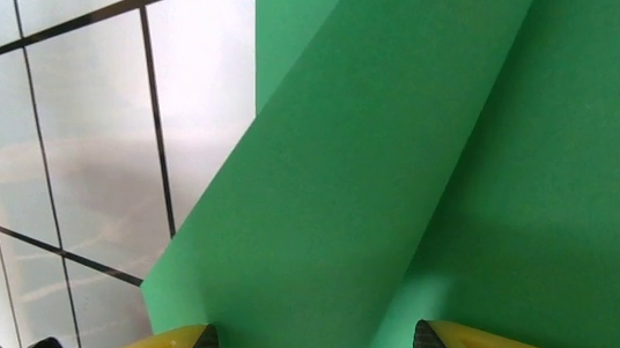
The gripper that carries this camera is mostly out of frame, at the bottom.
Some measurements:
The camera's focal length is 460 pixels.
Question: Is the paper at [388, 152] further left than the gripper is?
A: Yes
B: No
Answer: B

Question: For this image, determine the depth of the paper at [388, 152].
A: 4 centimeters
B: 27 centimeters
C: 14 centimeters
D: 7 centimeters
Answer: D

